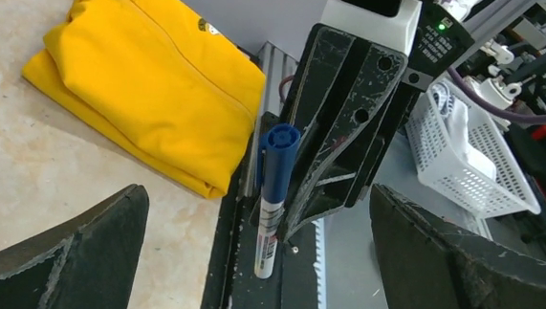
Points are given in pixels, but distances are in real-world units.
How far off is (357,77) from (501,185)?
2.719 ft

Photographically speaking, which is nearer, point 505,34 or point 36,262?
point 36,262

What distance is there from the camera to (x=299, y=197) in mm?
203

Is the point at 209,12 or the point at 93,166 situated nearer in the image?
the point at 93,166

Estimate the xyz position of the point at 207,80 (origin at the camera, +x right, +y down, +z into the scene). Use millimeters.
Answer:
(-91, -100, 557)

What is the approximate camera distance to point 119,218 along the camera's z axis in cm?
11.6

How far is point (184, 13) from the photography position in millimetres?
595

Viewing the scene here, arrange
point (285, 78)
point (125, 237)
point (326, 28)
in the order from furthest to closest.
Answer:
point (285, 78) > point (326, 28) > point (125, 237)

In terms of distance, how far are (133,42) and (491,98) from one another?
3.996 ft

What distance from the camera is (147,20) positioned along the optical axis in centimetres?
51.7

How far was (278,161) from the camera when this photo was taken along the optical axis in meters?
0.15

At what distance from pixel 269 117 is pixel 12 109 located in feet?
1.14

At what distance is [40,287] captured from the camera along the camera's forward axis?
0.247ft

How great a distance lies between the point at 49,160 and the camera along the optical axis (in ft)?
1.30

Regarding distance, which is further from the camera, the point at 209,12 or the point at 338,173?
the point at 209,12

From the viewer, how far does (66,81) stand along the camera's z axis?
1.294 ft

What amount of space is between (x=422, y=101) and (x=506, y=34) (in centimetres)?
59.9

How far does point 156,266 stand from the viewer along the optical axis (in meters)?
0.40

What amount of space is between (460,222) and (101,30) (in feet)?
2.44

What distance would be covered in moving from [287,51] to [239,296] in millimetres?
521

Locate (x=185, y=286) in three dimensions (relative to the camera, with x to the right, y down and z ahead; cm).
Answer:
(-8.7, 13.0, 40.9)

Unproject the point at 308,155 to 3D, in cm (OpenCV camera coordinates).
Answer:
(1.8, 0.0, 21.9)

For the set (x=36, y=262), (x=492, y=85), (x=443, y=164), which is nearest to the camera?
(x=36, y=262)
